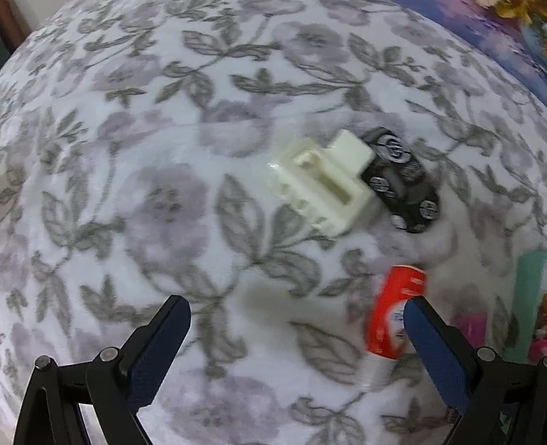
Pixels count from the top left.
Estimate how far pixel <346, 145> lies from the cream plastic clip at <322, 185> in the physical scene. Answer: 0.029 meters
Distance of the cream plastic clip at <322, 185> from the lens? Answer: 0.135 meters
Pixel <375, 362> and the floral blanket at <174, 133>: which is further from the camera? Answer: The floral blanket at <174, 133>
